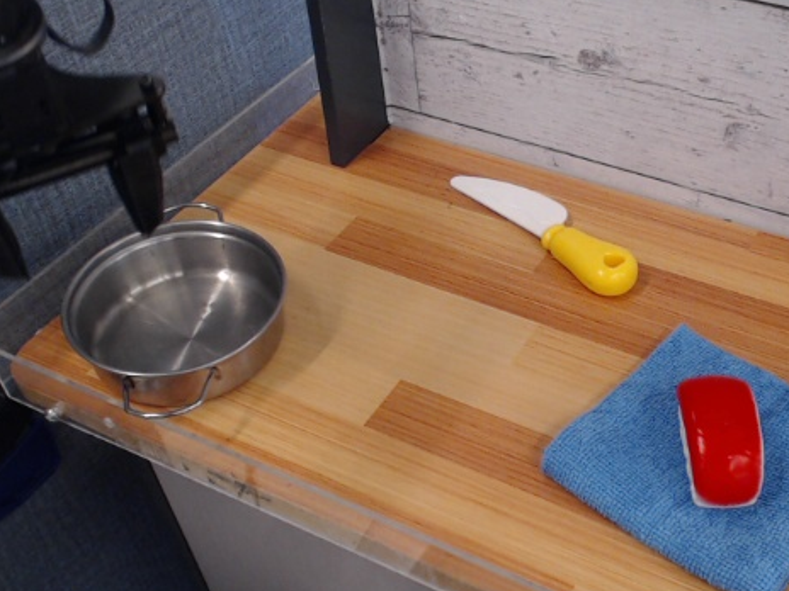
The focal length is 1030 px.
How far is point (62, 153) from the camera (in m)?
0.399
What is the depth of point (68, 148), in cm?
40.1
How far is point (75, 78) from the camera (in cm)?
39.7
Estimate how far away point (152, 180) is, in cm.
41.6
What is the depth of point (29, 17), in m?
0.349
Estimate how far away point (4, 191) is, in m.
0.394
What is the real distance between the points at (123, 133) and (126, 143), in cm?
0.5
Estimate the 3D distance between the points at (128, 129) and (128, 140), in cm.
0.5
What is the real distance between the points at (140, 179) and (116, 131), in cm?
2.1
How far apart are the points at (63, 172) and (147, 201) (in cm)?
3.3
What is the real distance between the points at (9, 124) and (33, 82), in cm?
1.9
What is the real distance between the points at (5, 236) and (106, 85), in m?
0.070
